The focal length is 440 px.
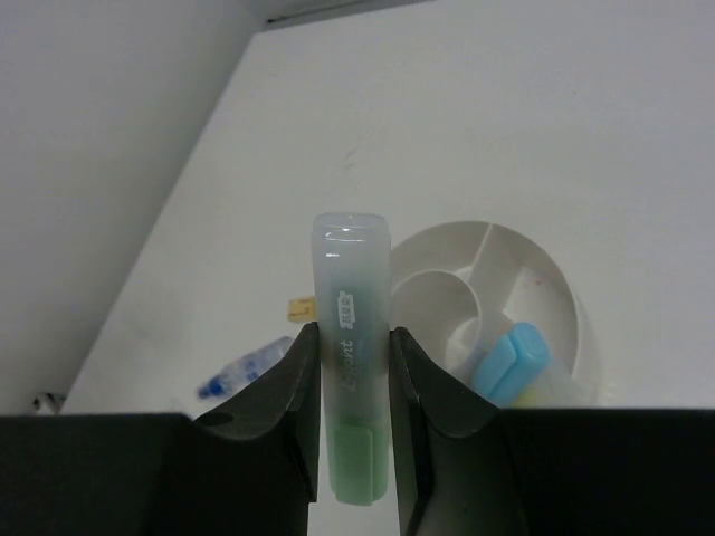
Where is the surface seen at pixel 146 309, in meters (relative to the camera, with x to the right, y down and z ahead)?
(-0.312, 0.052, 0.624)

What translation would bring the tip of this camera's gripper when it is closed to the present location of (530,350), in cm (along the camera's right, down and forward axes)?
(7.6, 1.3, 4.7)

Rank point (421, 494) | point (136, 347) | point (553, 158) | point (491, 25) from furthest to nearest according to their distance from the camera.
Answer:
point (136, 347) > point (491, 25) > point (553, 158) > point (421, 494)

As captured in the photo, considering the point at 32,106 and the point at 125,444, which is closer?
the point at 125,444

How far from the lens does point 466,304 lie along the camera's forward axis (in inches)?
11.16

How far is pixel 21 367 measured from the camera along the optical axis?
2.305 feet

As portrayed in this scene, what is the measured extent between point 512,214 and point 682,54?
17.4cm

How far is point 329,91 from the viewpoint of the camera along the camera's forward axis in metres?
0.573

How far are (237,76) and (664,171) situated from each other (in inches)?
25.77

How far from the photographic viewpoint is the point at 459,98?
1.458 ft

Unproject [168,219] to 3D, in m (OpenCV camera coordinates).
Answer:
(-0.310, -0.085, 0.686)

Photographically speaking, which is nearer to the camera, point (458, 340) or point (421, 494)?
point (421, 494)

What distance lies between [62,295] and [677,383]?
2.719ft

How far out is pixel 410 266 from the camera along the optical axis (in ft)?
1.024

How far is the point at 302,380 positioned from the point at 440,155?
372mm

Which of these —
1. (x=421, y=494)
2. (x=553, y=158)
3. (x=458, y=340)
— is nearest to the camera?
(x=421, y=494)

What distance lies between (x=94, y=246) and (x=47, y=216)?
3.24 inches

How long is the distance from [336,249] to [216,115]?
689 mm

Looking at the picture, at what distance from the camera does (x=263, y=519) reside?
62 mm

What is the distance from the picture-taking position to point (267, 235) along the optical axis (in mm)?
535

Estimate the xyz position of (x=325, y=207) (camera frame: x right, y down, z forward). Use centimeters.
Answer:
(-4.5, -7.5, 49.5)

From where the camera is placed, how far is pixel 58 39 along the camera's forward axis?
0.636 meters

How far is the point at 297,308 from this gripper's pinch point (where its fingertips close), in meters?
0.307

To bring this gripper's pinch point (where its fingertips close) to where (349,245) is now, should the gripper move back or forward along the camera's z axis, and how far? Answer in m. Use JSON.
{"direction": "back", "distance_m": 0.020}

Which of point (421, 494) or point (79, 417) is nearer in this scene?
point (79, 417)

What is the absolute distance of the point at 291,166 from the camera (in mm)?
558

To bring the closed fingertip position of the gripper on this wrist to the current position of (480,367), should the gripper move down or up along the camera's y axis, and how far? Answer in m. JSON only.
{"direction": "down", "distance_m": 0.027}
